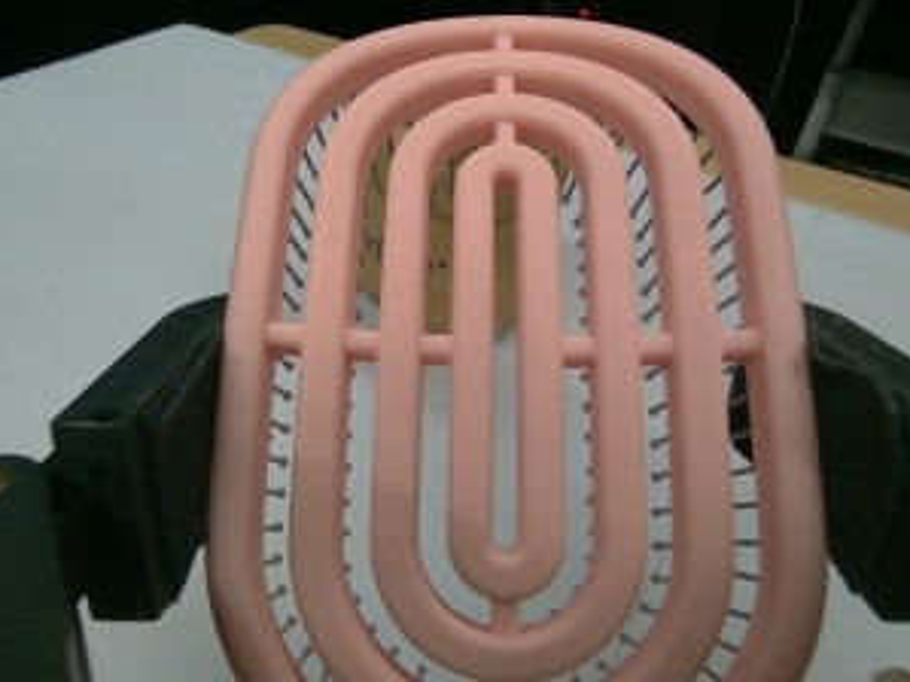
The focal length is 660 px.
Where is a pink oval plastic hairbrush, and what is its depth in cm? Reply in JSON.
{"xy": [403, 442], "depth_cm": 7.2}
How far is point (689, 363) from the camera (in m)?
0.070
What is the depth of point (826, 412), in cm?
7.1
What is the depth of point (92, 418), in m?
0.062
